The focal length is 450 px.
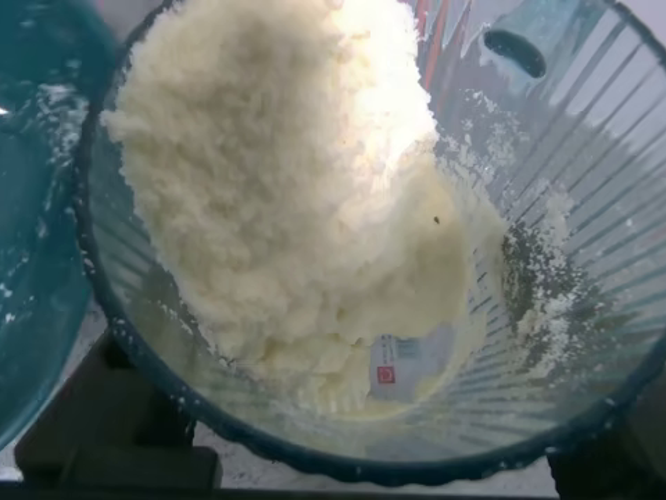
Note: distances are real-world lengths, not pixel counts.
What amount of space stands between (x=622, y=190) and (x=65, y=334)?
18.7 cm

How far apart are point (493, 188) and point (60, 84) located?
0.686ft

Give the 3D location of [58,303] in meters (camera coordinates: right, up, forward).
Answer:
(-0.119, -0.023, 0.192)

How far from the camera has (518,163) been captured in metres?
0.117

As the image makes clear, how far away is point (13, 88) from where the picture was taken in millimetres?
221

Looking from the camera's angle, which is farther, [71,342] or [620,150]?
[71,342]

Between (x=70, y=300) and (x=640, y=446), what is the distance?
19.5cm

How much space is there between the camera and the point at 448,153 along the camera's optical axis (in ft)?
0.411

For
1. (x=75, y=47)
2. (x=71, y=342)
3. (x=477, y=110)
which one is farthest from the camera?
(x=75, y=47)

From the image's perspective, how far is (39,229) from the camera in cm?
22.8

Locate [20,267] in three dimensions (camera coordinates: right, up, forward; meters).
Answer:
(-0.157, -0.009, 0.220)

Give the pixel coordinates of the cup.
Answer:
[583, 264]

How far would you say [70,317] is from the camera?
17.5cm

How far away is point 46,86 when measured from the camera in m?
0.218

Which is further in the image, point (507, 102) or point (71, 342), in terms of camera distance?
point (71, 342)

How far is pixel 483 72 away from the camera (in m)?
0.114

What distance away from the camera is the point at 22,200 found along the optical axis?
227 millimetres

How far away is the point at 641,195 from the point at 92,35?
8.25 inches
